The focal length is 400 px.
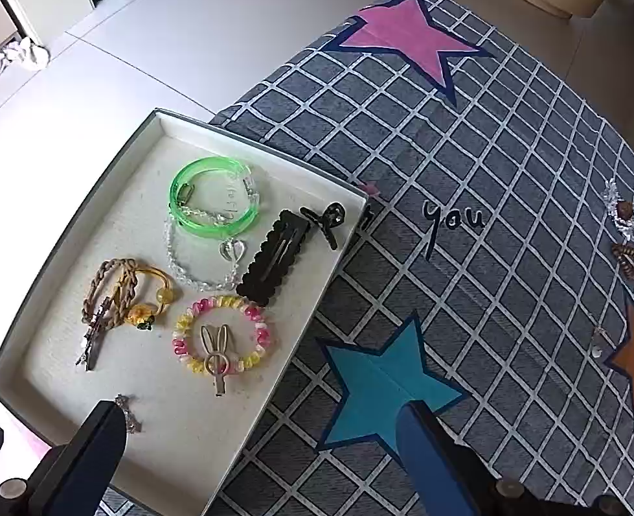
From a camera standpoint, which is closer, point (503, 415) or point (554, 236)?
point (503, 415)

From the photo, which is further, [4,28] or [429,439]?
[4,28]

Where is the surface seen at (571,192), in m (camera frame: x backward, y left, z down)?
(-0.397, -0.302, -0.084)

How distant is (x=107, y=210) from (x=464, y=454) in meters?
0.335

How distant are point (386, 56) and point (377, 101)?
0.079m

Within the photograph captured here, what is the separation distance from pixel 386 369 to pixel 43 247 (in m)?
0.945

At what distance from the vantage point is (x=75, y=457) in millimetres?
70

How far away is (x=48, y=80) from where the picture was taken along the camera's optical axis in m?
1.032

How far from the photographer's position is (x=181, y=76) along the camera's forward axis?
3.505ft

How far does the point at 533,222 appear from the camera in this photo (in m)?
0.372

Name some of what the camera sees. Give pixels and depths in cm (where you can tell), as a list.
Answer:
- black hair clip [275,257]: 31.5 cm
- braided brown bracelet [122,288]
- shallow white tray [63,288]: 29.0 cm
- small silver charm [129,412]
- pastel coil bracelet [223,343]
- green bangle [214,201]

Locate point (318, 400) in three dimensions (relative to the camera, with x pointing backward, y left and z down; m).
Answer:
(-0.292, -0.003, 0.108)

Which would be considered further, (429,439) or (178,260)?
(178,260)

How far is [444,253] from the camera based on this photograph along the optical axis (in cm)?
34.5

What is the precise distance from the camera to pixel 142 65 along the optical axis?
1072 mm

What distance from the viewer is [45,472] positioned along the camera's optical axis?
0.207 ft

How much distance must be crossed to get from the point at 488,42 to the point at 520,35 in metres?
1.286

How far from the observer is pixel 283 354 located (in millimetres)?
295
